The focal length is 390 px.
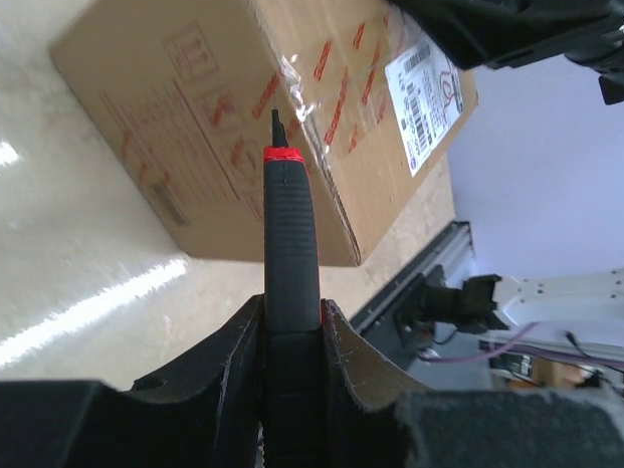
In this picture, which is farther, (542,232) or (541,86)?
(542,232)

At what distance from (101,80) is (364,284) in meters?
0.42

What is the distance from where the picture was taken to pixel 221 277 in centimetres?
37.8

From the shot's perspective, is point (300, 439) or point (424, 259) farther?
point (424, 259)

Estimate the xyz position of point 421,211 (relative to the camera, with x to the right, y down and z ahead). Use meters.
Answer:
(0.204, -0.042, 0.728)

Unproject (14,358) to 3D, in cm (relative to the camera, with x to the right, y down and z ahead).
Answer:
(-19.3, 8.0, 25.1)

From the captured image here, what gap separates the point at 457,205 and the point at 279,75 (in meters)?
0.81

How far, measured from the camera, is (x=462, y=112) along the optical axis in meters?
0.35

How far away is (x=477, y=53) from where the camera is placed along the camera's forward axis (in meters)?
0.25

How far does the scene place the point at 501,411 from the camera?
0.03 metres

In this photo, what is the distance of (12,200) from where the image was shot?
0.25 metres

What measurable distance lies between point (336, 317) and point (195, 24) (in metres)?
0.15

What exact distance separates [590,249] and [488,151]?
0.28 m

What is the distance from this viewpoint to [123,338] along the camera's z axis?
305mm

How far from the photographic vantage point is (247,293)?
1.323 ft

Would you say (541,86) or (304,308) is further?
(541,86)

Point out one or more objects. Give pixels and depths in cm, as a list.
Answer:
- red-and-black cutter [290,229]: 12.0 cm

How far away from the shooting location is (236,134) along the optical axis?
0.21 m
